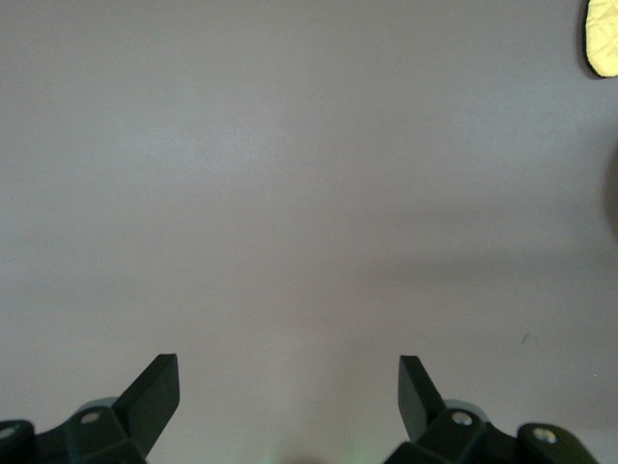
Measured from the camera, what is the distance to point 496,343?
0.632m

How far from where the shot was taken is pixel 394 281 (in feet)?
2.036

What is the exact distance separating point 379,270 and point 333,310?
0.103 metres

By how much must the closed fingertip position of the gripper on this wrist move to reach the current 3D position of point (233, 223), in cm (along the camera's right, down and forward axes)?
(-11.9, -8.3, 45.2)

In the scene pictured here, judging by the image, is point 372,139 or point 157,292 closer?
point 372,139

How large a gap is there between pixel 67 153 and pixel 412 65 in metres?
0.570

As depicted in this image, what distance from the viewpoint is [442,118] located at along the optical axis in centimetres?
57.6

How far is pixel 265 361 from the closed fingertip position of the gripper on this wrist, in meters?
0.519

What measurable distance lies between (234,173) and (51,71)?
0.330m

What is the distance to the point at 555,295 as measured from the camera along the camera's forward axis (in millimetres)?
615

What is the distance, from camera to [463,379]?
0.645 metres

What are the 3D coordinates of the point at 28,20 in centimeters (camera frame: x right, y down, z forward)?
(-43.9, -33.3, 57.8)

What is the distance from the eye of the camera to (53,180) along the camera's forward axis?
2.024 feet

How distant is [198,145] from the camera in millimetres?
598

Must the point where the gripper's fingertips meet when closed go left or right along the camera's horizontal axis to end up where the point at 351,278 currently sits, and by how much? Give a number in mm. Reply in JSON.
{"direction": "right", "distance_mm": 75}

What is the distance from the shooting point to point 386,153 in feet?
1.926

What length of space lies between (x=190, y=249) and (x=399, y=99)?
414 mm

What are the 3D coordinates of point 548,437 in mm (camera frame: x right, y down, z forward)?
(60, 51, 94)

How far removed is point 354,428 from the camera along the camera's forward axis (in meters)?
0.669

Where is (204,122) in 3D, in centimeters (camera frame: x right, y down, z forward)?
(-17.1, -18.0, 59.2)

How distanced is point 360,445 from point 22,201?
724 millimetres

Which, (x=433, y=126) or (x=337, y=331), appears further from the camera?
(x=337, y=331)

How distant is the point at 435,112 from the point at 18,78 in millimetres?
661

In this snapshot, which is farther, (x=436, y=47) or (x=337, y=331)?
(x=337, y=331)

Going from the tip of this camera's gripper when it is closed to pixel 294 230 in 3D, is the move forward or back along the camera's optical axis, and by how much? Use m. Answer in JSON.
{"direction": "forward", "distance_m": 0.449}
